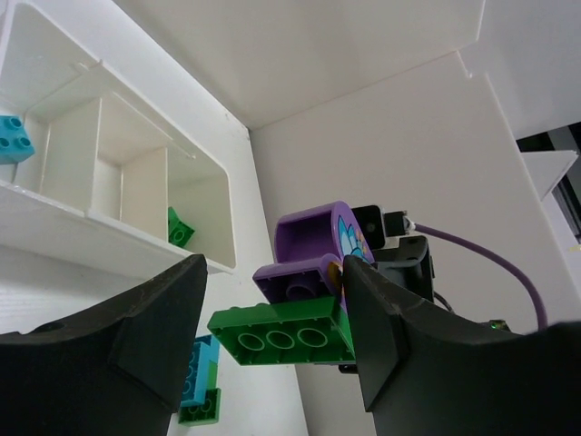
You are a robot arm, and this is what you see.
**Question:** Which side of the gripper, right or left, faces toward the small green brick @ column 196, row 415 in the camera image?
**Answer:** Left.

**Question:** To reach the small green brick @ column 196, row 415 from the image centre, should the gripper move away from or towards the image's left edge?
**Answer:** Towards.

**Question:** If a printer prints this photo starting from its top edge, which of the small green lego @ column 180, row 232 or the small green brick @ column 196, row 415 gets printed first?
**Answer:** The small green lego.

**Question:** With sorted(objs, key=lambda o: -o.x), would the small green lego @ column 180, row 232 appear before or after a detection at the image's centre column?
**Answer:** After.

